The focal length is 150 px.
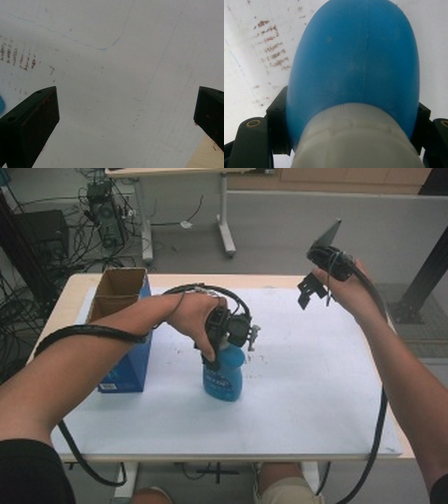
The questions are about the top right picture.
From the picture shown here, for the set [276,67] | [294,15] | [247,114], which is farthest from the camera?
[247,114]

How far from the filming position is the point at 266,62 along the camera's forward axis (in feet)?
0.697

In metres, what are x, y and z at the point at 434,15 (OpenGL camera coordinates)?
(0.125, 0.087, -0.200)

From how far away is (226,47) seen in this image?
0.668 feet

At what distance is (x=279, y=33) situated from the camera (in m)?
0.200

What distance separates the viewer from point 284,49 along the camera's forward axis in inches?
8.14

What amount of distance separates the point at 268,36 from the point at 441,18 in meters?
0.227

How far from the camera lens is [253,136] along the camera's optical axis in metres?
0.068

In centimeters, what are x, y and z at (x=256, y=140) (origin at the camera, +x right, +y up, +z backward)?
(-3.6, -2.6, -6.5)

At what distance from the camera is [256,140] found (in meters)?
0.066

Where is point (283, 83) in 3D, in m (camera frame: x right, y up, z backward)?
(-0.079, 0.001, -0.224)

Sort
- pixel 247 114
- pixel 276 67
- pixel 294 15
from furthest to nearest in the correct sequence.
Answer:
1. pixel 247 114
2. pixel 276 67
3. pixel 294 15

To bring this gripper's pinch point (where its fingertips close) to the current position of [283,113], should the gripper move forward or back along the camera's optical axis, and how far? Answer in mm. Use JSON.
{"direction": "back", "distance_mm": 28}

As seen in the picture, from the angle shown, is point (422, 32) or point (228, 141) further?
point (228, 141)

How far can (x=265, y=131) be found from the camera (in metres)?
0.072

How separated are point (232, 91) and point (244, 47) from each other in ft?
0.245

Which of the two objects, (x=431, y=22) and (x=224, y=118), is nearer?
(x=431, y=22)

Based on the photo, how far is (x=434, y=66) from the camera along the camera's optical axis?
0.222 meters

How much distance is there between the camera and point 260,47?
0.205m

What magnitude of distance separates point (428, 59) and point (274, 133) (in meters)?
0.221

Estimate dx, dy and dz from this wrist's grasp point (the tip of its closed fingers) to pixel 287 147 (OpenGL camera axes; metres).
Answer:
(-0.031, -0.031, 0.026)

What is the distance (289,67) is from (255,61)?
0.167 feet

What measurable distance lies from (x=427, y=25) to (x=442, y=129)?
0.172 m

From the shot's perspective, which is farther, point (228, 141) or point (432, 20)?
point (228, 141)

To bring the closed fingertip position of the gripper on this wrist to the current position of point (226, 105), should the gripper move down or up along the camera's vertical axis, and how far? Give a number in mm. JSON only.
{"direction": "down", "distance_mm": 28}

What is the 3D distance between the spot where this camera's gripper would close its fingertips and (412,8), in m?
0.161

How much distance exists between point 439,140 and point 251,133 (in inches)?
3.51
